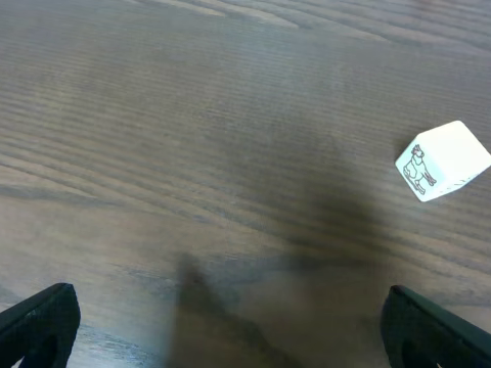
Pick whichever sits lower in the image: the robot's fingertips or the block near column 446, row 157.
The robot's fingertips
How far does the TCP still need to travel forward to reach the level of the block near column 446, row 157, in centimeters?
9.1
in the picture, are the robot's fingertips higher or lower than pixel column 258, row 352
Higher
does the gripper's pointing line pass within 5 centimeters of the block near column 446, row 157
No
